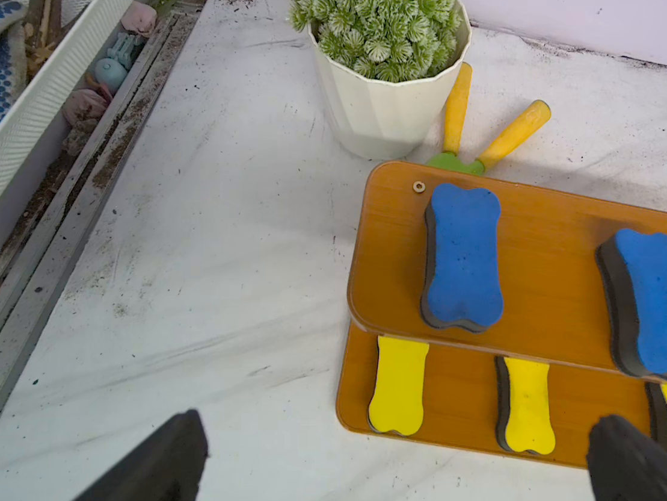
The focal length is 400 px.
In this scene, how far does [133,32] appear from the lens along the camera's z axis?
1.685 feet

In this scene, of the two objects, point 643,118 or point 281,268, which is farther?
point 643,118

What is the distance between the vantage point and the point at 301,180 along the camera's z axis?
15.90 inches

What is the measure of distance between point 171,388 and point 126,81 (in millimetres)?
321

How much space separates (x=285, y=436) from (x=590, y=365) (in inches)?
8.66

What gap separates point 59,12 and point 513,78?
1.412ft

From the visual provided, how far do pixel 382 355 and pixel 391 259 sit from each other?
0.390ft

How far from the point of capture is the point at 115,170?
0.431 meters

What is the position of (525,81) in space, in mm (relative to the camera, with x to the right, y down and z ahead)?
(236, -193, 448)

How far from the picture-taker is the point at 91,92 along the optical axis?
0.475 metres

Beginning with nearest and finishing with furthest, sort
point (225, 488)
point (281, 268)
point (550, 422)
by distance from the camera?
point (550, 422) < point (225, 488) < point (281, 268)

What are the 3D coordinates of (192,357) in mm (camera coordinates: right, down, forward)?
(-105, 76, 348)

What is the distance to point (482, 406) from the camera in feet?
1.035

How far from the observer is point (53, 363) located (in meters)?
0.351

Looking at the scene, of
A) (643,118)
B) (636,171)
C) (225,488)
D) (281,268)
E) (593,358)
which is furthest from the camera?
(643,118)

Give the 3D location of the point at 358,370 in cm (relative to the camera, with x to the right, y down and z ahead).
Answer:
(2.3, 8.7, 33.1)

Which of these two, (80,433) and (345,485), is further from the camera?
(80,433)

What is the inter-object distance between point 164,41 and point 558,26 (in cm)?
48.2

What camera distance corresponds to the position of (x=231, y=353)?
348mm

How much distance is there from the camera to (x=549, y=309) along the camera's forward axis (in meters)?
0.205

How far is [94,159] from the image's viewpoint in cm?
44.1

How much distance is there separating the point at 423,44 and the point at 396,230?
0.153 meters
